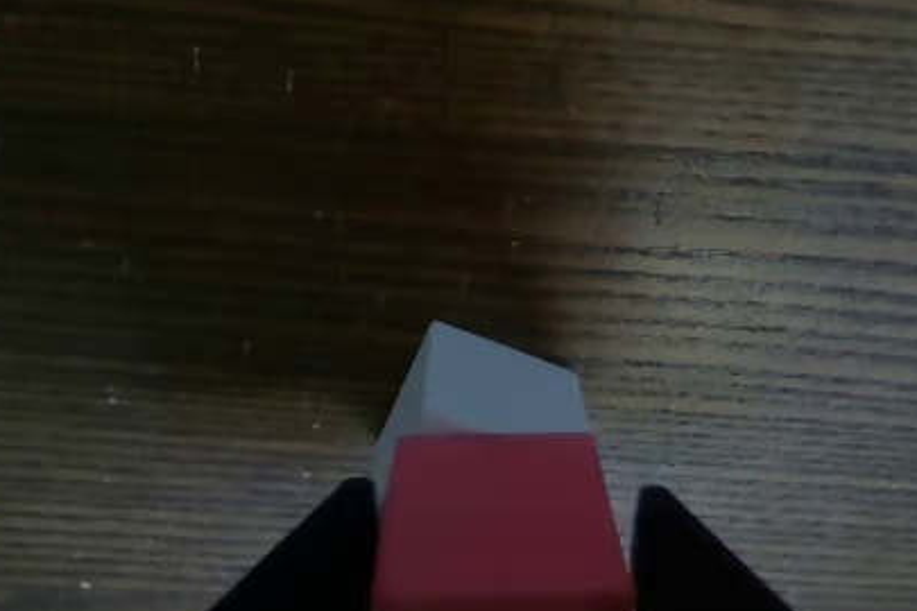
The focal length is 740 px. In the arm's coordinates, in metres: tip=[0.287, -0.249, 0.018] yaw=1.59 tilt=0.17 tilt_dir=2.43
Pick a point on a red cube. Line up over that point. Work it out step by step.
Red cube: at (494, 562)
Where the gripper would land: (488, 410)
Gap right in the image ≈ -0.001 m
Gap up in the image ≈ 0.012 m (measured parallel to the ground, though from here the point appears below the landing spot)
Image right, in the arm's axes = (cos(yaw), sin(yaw)) = (cos(1.59), sin(1.59)) = (-0.019, 1.000)
Image up, in the arm's axes = (-sin(yaw), cos(yaw)) = (-1.000, -0.019)
Move = gap right × image right + gap up × image up = -0.001 × (-0.019, 1.000) + 0.012 × (-1.000, -0.019) = (-0.012, -0.001) m
Target = tip + move = (0.287, -0.249) + (-0.012, -0.001) = (0.275, -0.250) m
Distance to move = √((-0.012)² + (-0.001)²) = 0.012 m
Lined up to begin with (within 0.02 m)? 0.012 < 0.02, so yes
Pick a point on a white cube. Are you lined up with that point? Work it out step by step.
White cube: at (494, 388)
Where the gripper would land: (488, 410)
Gap right in the image ≈ 0.001 m
Gap up in the image ≈ 0.011 m
Image right, in the arm's axes = (cos(yaw), sin(yaw)) = (cos(1.59), sin(1.59)) = (-0.019, 1.000)
Image up, in the arm's axes = (-sin(yaw), cos(yaw)) = (-1.000, -0.019)
Move = gap right × image right + gap up × image up = 0.001 × (-0.019, 1.000) + 0.011 × (-1.000, -0.019) = (-0.011, 0.001) m
Target = tip + move = (0.287, -0.249) + (-0.011, 0.001) = (0.276, -0.248) m
Distance to move = √((-0.011)² + 0.001²) = 0.011 m
Lined up (within 0.02 m)? 0.011 < 0.02, so yes
